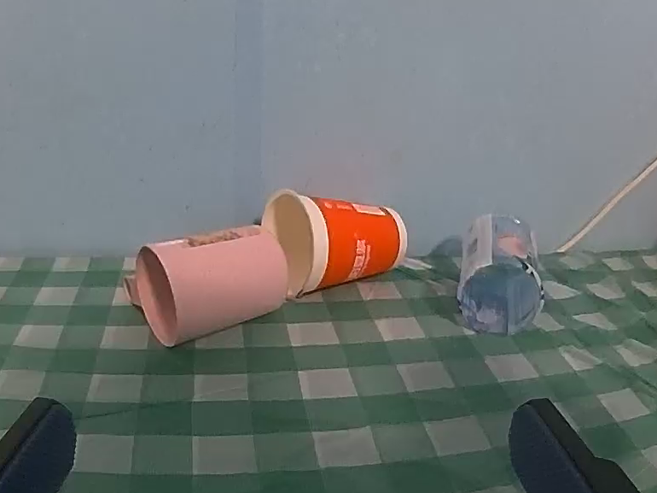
After a horizontal flip of the image, would the orange paper cup located at [333, 240] sit on the right side of the pink cup located at [200, 283]? Answer: no
Seen from the camera, does reaching the pink cup located at [200, 283] from its right put the hand between the orange paper cup located at [333, 240] and the pink cup located at [200, 283]? Answer: yes
